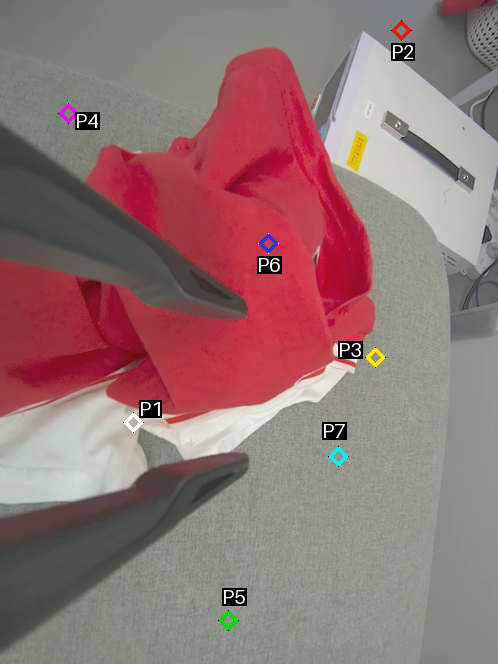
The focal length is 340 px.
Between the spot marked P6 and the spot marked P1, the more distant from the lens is the spot marked P1.
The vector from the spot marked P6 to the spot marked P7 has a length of eighteen centimetres.
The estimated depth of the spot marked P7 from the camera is twenty-three centimetres.
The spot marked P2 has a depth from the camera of eighty-seven centimetres.
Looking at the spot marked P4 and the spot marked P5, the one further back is the spot marked P4.
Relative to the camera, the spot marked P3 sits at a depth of twenty-six centimetres.
